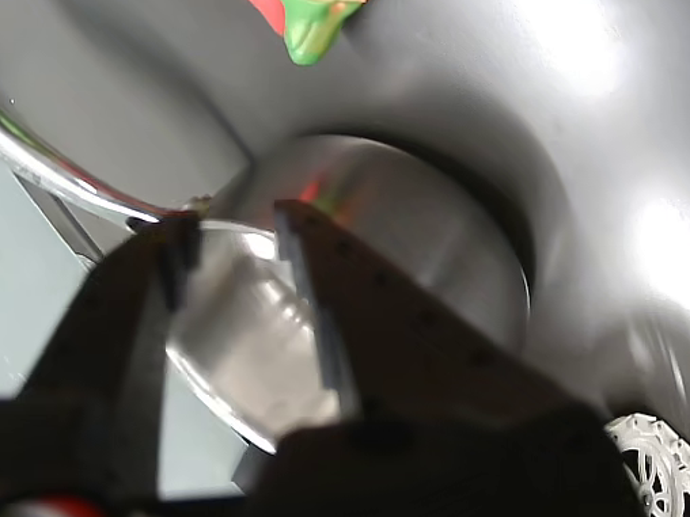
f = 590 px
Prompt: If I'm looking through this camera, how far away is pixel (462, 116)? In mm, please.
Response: Depth: 268 mm.

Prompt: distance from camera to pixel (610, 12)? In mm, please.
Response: 199 mm from the camera.

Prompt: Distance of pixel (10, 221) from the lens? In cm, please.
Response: Somewhere near 60.7 cm.

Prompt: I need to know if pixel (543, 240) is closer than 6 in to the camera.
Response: No.

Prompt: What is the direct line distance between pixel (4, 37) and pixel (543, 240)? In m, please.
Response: roughly 0.434 m

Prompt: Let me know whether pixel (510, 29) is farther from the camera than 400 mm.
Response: No.

